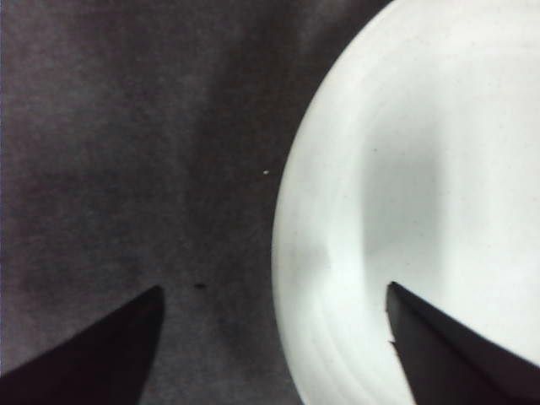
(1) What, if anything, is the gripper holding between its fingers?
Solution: Nothing, it looks empty
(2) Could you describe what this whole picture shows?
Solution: A smooth, round white dish, partly cut off by the right edge, sits on a dark, mottled surface. Two blurry dark gripper fingers reach in from the bottom corners, and soft shadows fall across the scene.
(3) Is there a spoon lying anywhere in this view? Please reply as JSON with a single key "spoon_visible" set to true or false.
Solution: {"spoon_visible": false}
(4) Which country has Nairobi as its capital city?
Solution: Kenya
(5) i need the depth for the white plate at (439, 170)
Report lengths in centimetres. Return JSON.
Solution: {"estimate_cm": 14.8}
